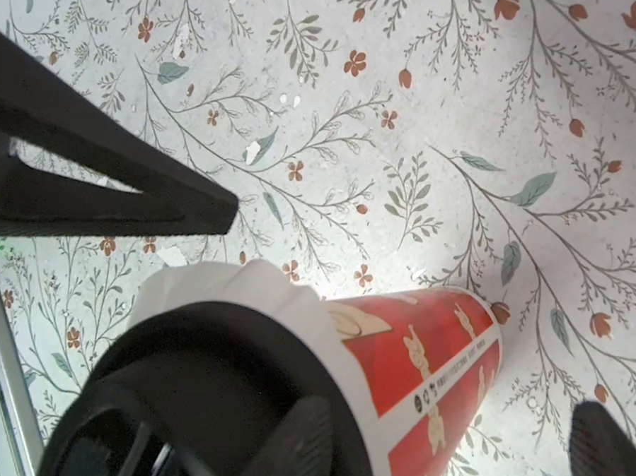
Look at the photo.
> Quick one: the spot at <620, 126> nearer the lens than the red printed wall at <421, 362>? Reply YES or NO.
NO
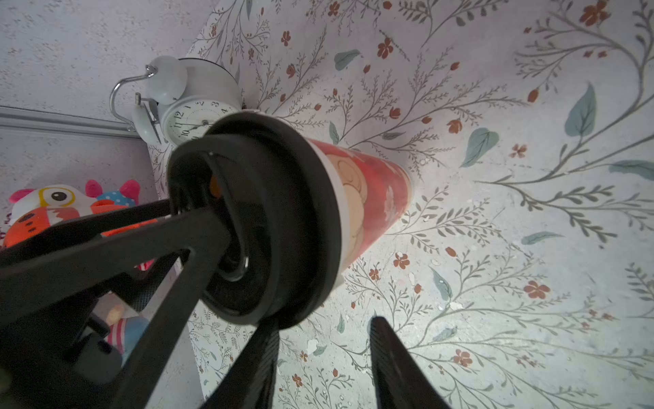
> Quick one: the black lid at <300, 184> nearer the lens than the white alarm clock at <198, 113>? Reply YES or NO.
YES
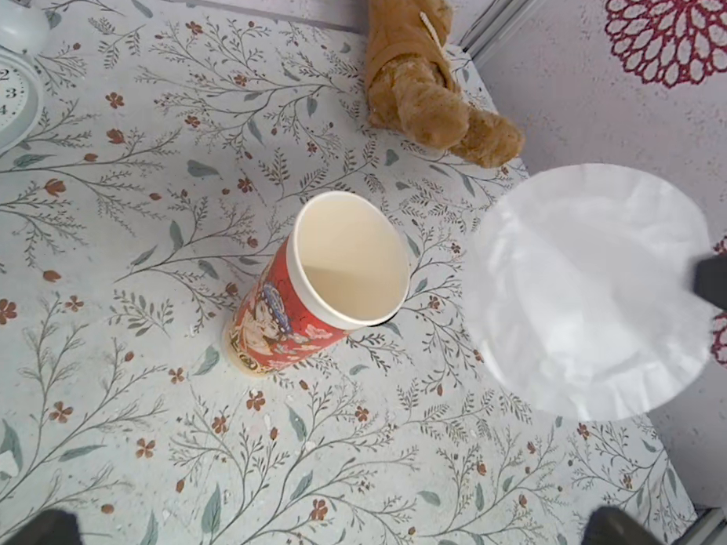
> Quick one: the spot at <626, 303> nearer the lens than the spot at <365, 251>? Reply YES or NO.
YES
